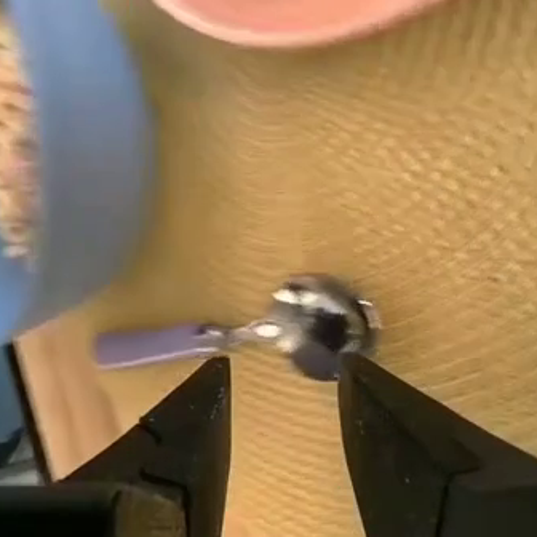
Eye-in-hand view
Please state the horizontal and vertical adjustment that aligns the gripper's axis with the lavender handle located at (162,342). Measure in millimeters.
Shift 42mm to the left and 45mm down.

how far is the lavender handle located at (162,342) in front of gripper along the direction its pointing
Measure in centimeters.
Around 10.6cm to go.

